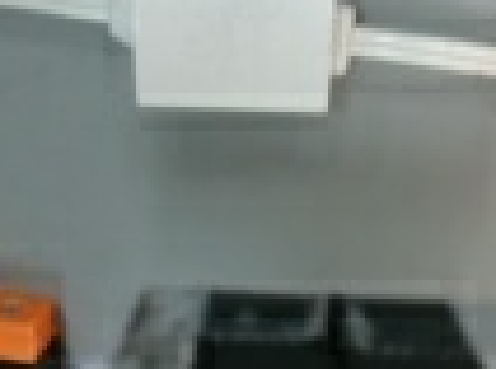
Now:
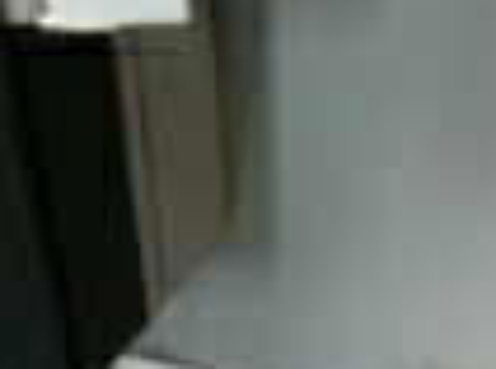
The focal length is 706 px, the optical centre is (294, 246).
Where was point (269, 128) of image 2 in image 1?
out of view
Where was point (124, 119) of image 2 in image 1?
out of view
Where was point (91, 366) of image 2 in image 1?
out of view
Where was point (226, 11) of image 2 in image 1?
out of view
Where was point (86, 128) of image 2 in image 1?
out of view
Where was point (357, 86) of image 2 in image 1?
out of view
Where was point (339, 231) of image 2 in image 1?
out of view
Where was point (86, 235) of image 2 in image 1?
out of view
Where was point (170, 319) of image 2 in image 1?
out of view
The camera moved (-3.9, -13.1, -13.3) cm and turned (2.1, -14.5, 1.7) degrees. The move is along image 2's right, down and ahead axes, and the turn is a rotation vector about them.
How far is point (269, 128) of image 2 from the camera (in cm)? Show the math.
Same point in image 1: out of view, so can't triangulate
Depth ≈ 27.7 cm
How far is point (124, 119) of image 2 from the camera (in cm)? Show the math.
Same point in image 1: out of view, so can't triangulate
Depth ≈ 21.2 cm
